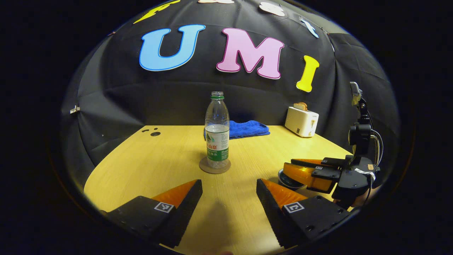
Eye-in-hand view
If you walked around to the far side and faced the camera, would the boxy white toaster be on your right or left relative to the bottle near (216, 119)? Left.
In a camera coordinate system whose z axis points into the scene, would the bottle near (216, 119) sit at a higher z than the boxy white toaster? No.
Spin the picture a full turn in its own plane. Which side of the bottle near (216, 119) is the boxy white toaster on then, right or left? Right.
For which would a laser rangefinder at the camera measure a longer light flight time: the boxy white toaster or the bottle near (216, 119)? The boxy white toaster.
